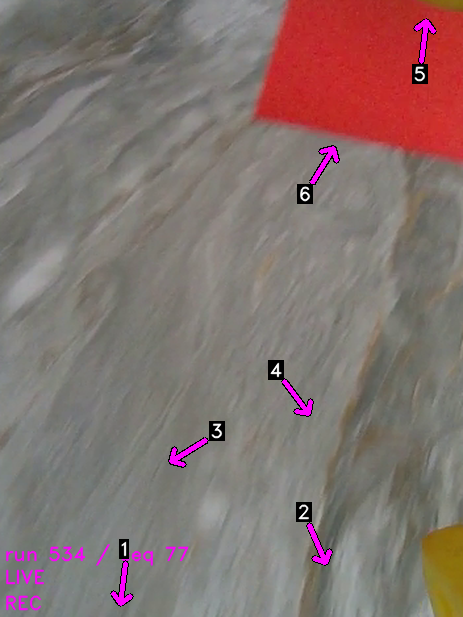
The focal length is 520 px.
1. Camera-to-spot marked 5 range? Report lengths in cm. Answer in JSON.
{"result_cm": 23.9}
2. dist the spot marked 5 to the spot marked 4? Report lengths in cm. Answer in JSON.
{"result_cm": 19.7}
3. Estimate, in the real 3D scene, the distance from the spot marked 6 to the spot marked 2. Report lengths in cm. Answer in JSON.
{"result_cm": 16.4}
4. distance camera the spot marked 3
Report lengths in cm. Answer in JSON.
{"result_cm": 19.1}
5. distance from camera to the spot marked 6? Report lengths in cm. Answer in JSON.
{"result_cm": 22.3}
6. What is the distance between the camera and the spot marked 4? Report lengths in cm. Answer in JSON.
{"result_cm": 19.3}
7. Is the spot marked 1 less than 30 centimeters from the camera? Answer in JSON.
{"result": true}
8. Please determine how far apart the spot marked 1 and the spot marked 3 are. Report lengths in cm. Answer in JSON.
{"result_cm": 4.8}
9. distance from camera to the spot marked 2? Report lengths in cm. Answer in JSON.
{"result_cm": 18.0}
